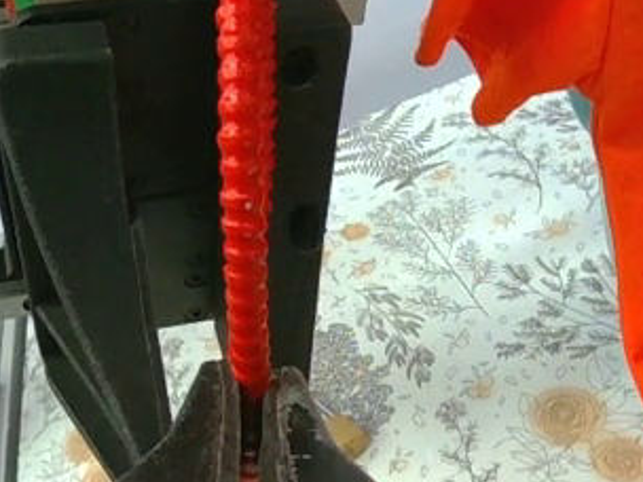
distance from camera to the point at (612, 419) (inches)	19.3
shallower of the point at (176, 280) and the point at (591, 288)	point at (176, 280)
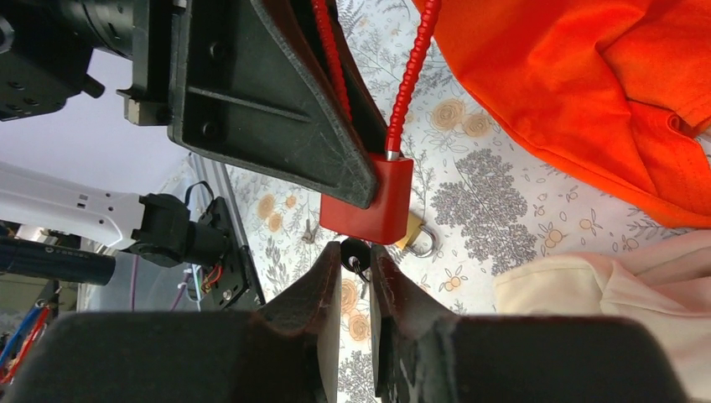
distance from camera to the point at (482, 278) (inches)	13.0
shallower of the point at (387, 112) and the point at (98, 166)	point at (387, 112)
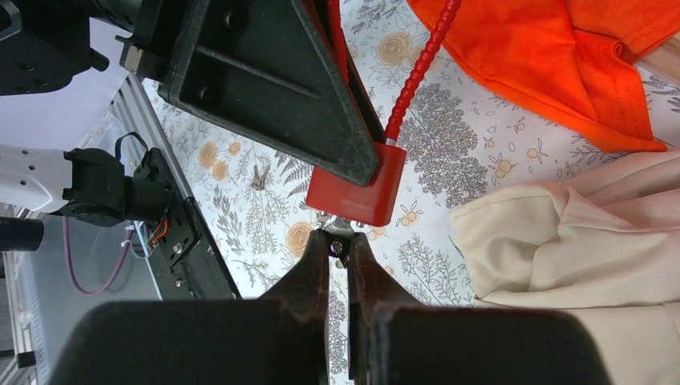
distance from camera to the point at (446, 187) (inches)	12.9
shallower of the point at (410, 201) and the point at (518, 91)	point at (518, 91)
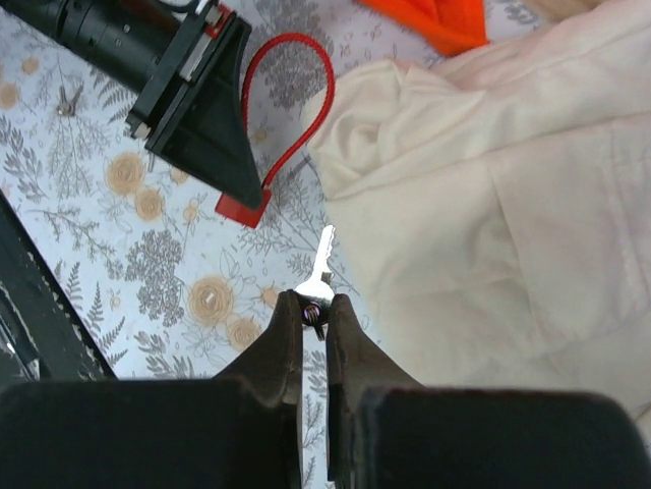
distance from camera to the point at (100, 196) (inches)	15.9
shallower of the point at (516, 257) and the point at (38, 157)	point at (516, 257)
